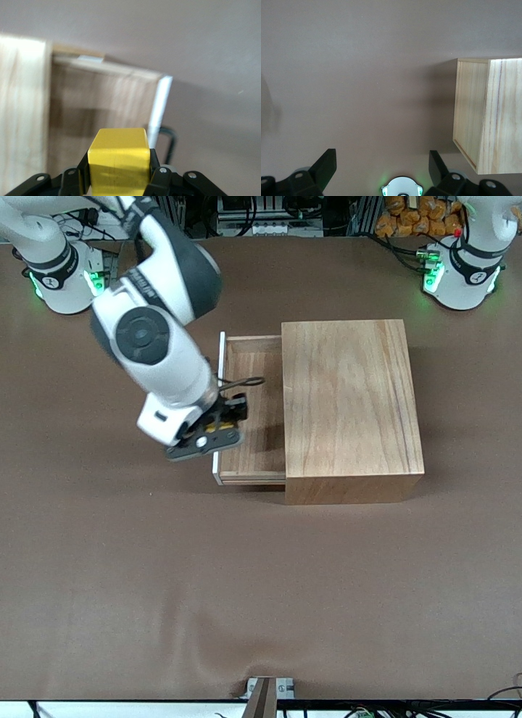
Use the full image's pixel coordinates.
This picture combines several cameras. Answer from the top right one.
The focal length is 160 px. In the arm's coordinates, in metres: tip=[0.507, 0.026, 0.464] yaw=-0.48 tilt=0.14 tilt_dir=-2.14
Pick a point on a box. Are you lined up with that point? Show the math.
Box: pixel (487, 115)
Where the gripper would land: (391, 88)
Gap right in the picture ≈ 0.266 m
Gap up in the picture ≈ -0.045 m
Picture right, in the arm's axes = (cos(yaw), sin(yaw)) = (cos(-0.48), sin(-0.48)) = (0.887, -0.462)
Picture up, in the arm's axes = (-sin(yaw), cos(yaw)) = (0.462, 0.887)
Move = gap right * picture right + gap up * picture up = 0.266 * (0.887, -0.462) + (-0.045) * (0.462, 0.887) = (0.215, -0.163) m
New position = tip + move = (0.507, 0.026) + (0.215, -0.163) = (0.722, -0.137) m
Length of the move = sqrt(0.215^2 + (-0.163)^2) = 0.270 m
Lined up (within 0.02 m)? 0.270 >= 0.02, so no
